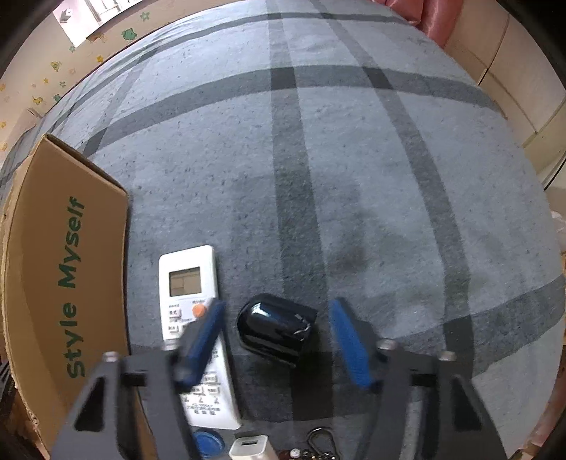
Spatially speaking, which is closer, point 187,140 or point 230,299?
point 230,299

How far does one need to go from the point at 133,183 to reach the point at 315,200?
18.4 centimetres

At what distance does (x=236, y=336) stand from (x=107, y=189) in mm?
165

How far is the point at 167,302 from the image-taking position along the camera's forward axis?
138 millimetres

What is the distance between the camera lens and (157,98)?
0.736 feet

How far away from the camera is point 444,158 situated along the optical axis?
14.8 centimetres

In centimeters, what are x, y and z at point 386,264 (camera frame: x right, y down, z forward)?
(7.3, 1.3, 13.5)

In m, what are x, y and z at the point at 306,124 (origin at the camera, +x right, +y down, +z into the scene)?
(0.024, -0.109, 0.174)

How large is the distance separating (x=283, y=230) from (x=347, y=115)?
5.11 inches

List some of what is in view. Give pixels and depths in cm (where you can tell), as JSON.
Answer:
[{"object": "grey plaid cover", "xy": [354, 159], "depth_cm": 15.9}, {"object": "white remote", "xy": [189, 318]}, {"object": "black glossy cylinder", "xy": [274, 331], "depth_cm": 10.7}, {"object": "key ring", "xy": [318, 448]}, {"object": "blue cap", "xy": [209, 442]}, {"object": "small white adapter", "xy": [249, 448]}]

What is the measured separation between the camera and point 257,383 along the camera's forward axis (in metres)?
0.126

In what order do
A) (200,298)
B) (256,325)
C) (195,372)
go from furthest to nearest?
(200,298) → (256,325) → (195,372)

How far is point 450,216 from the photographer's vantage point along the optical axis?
13.5 centimetres

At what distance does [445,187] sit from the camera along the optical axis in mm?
142

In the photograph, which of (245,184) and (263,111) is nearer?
(245,184)

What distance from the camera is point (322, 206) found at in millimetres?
152

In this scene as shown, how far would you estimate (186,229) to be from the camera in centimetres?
16.2

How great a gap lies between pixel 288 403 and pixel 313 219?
131mm
